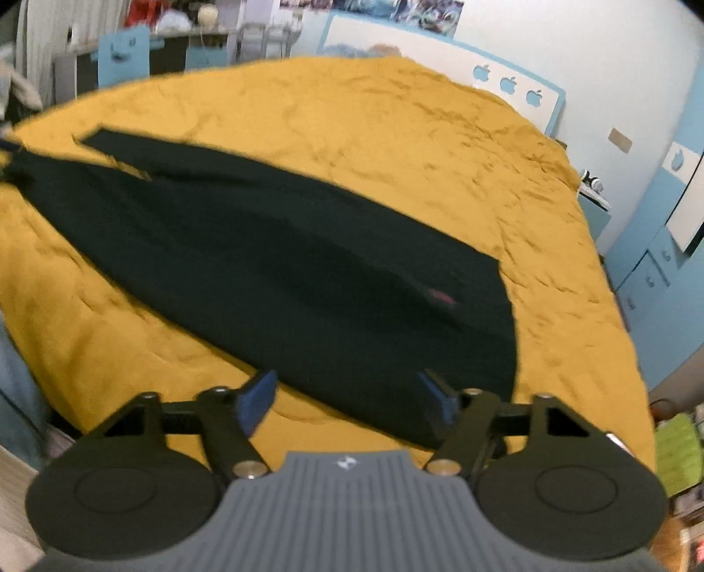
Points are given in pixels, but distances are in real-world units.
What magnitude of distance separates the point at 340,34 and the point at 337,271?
87.36 inches

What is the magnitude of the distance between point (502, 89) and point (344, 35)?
3.586 feet

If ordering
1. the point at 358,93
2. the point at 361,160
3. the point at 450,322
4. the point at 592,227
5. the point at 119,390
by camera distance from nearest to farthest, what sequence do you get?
the point at 119,390 → the point at 450,322 → the point at 361,160 → the point at 358,93 → the point at 592,227

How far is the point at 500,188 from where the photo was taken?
0.768 meters

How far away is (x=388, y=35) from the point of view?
161.8 cm

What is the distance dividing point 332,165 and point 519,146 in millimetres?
1068

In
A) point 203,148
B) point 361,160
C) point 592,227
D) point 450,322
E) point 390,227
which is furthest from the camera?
point 592,227

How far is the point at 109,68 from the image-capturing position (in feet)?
4.173

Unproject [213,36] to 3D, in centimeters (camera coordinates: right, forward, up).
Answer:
(-92.9, 160.5, 181.2)

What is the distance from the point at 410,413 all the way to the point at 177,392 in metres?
0.175

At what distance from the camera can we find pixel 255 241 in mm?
323

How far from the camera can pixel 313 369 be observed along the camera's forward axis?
0.242 m

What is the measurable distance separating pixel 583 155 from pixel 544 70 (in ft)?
2.032

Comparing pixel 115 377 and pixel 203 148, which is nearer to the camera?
pixel 115 377

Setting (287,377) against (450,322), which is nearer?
(287,377)

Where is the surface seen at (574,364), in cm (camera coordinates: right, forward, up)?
(27.8, 32.5, -8.2)

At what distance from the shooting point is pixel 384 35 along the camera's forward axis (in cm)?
162.8

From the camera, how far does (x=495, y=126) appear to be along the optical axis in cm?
123.2

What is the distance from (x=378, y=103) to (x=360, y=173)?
0.793 meters

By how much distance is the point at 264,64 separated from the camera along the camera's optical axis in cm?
114.0

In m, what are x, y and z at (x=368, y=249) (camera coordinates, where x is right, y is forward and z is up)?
(0.027, 0.416, 0.060)

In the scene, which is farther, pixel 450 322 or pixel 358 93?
pixel 358 93

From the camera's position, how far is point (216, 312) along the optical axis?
245mm
